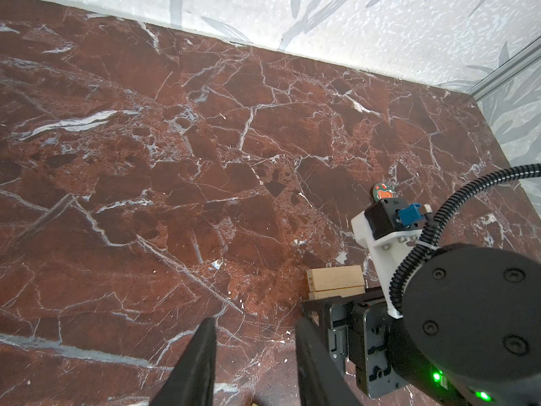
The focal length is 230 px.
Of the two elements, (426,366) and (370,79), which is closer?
(426,366)

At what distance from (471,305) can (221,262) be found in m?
0.22

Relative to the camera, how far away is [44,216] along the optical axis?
217 millimetres

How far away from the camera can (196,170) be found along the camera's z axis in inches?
11.55

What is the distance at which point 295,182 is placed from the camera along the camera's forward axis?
34.3 centimetres

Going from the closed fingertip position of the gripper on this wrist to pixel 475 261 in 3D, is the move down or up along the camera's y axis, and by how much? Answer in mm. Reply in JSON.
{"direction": "up", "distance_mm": 25}

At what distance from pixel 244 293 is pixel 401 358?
0.15 m

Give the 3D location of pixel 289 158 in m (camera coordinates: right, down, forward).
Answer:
(0.028, -0.063, 0.354)

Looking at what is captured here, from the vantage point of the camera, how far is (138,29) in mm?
340

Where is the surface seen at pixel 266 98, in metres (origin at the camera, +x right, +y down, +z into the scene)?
(-0.007, -0.164, 0.383)

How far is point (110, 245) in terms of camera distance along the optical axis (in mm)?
229

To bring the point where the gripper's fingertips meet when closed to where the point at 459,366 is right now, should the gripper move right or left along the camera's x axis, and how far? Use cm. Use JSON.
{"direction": "right", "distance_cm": 8.1}

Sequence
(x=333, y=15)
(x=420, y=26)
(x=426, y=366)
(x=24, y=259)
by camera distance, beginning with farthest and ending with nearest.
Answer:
(x=420, y=26)
(x=333, y=15)
(x=24, y=259)
(x=426, y=366)

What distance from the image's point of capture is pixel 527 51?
586mm

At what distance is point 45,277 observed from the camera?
7.95 inches

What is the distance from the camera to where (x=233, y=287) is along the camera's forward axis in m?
0.26

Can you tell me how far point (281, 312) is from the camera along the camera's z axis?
0.27 meters

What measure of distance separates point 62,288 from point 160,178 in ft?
0.45

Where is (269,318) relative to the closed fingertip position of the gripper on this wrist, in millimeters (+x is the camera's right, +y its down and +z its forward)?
(4, 73, 168)

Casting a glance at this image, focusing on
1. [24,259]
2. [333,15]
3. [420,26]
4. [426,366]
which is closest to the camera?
[426,366]

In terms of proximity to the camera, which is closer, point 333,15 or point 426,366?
point 426,366

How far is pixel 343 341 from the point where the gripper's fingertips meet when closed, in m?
0.14

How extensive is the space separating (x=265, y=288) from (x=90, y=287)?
18.1 cm

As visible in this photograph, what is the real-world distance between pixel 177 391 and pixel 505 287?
130mm

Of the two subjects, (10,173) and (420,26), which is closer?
(10,173)

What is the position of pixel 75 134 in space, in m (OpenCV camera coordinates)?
(-0.229, -0.076, 0.255)

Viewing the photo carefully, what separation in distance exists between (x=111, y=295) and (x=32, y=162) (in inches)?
6.30
